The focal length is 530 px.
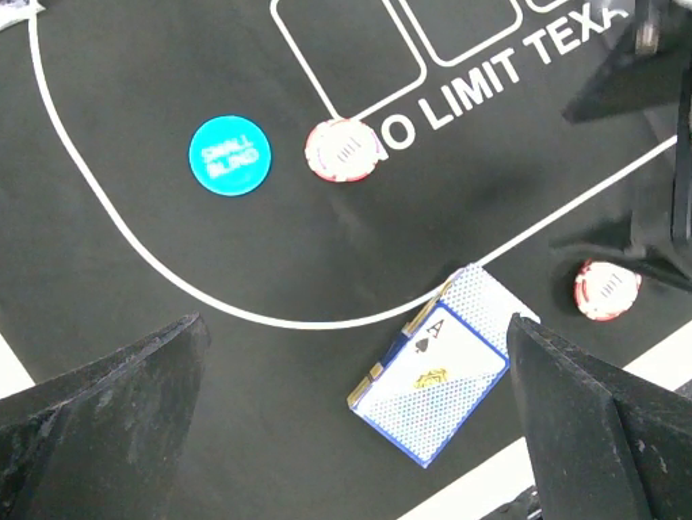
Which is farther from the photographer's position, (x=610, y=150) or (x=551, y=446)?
(x=610, y=150)

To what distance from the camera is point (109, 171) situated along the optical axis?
33.8 cm

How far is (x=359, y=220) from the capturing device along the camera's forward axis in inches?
13.86

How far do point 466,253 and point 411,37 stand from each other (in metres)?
0.150

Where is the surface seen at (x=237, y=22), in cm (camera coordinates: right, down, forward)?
(-6.9, -15.1, 34.1)

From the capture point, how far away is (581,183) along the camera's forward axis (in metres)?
0.364

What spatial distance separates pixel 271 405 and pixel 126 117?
0.205 metres

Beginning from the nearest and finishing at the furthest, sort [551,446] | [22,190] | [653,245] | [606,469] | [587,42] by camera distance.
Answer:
[606,469], [551,446], [653,245], [22,190], [587,42]

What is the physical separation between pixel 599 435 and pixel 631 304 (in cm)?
30.8

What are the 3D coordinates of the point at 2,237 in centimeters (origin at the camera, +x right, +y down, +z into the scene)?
(-20.9, -1.4, 33.4)

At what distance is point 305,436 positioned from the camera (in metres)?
0.354

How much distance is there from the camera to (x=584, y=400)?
99 mm

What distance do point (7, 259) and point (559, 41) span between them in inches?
15.26

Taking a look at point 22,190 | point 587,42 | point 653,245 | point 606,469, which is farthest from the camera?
point 587,42

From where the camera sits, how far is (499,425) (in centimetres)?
36.5

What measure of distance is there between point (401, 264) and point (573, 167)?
0.461 feet

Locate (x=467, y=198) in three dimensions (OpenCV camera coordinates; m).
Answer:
(0.083, -0.042, 0.358)

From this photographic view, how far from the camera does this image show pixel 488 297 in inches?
13.37

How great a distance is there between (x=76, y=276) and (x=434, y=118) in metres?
0.250

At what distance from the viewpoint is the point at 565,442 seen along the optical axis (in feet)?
0.359

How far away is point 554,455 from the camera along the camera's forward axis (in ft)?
0.383

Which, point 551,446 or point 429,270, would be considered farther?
point 429,270
